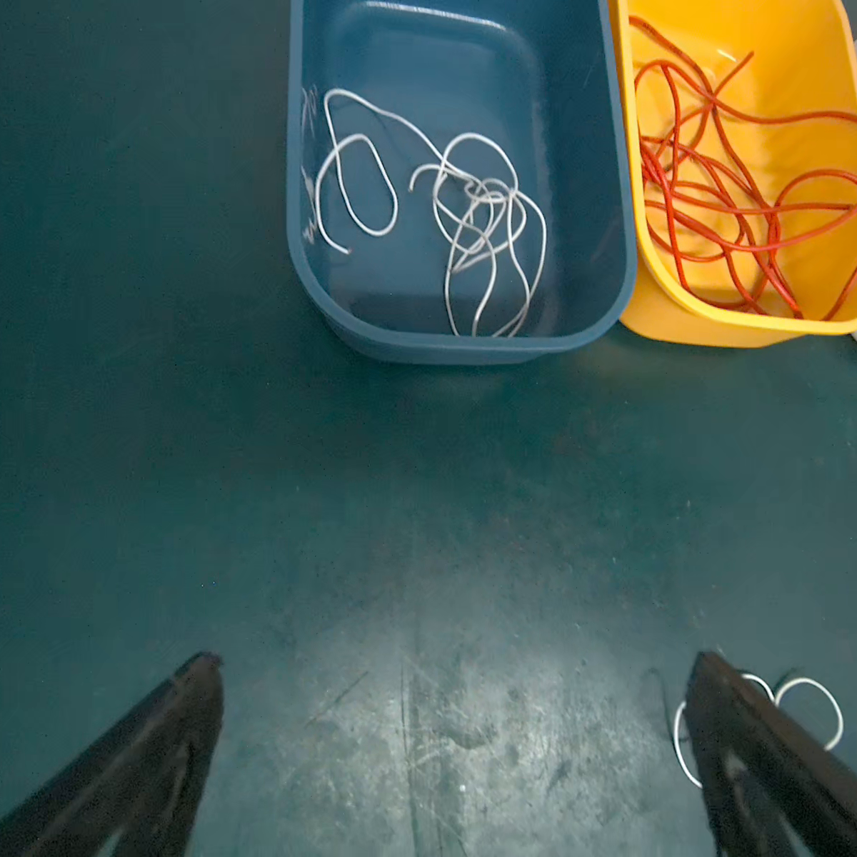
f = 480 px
Which way, right or left, should the yellow bin at column 799, row 76 be shifted to be centred horizontally in the image?
1. right
2. left
Answer:
2
Which side should the gripper move toward to increase its distance from the blue plastic tub at column 504, row 69?
1. left
2. right
Answer:
1
If the gripper has to avoid the blue plastic tub at column 504, row 69, which way should it move vertically in the image, up or down?
1. up
2. down
Answer:
2
Which vertical direction in the image takes the gripper away from the yellow bin at column 799, row 76, down or up?
1. down
2. up
Answer:
1
